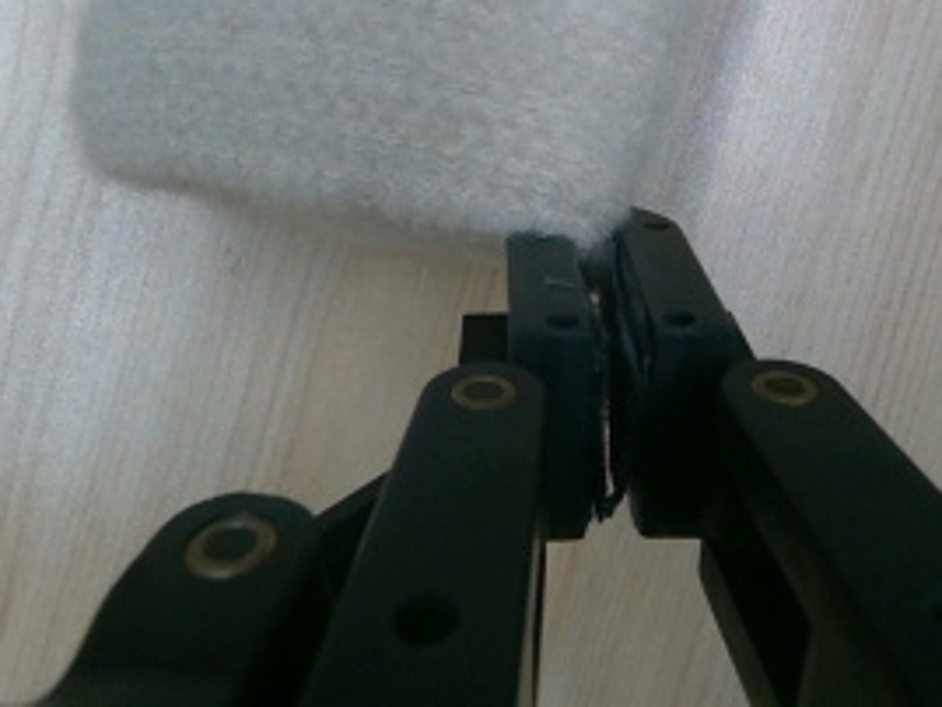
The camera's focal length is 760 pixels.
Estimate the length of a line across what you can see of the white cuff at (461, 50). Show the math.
Physical span ≈ 8.8 cm
Endpoints: (82, 50), (667, 50)
Span in the image = 667 - 82 = 585 px
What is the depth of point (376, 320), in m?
0.130
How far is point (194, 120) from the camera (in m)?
0.106
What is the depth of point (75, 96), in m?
0.124
